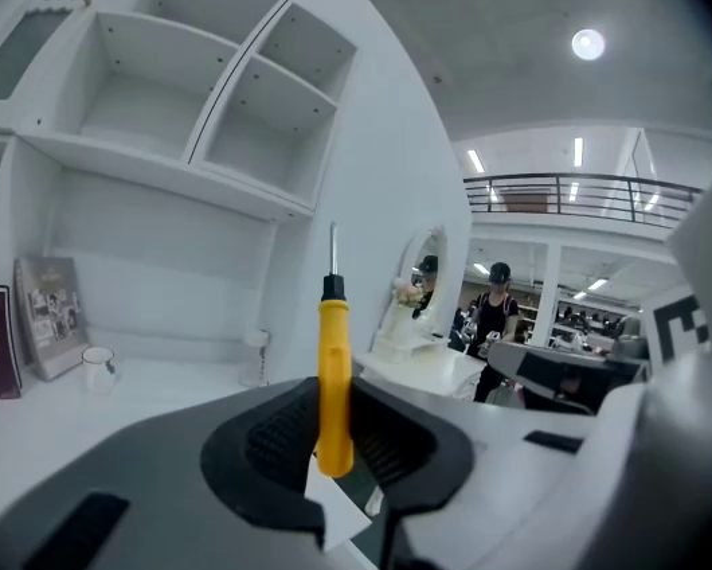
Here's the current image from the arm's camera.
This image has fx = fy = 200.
What depth does the camera see the spot at pixel (439, 147) at? Reply in plain English. Answer: Around 132.9 centimeters.
Tell me which of the screwdriver @ (332, 378) and the spot at pixel (195, 239) sits nearer to the lens. Reply in plain English. Answer: It's the screwdriver @ (332, 378).
Tell me the distance between the screwdriver @ (332, 378) and the spot at pixel (417, 140). Reply in plain English. Answer: 145.0 centimeters
I wonder if the spot at pixel (190, 215) is further away from the camera than the spot at pixel (241, 183). Answer: yes
Of the spot at pixel (231, 385) and the spot at pixel (378, 307), which has the smaller depth? Reply in plain English. Answer: The spot at pixel (231, 385).
From the camera's point of view, is the spot at pixel (417, 140) more than 190 centimeters away? Answer: no
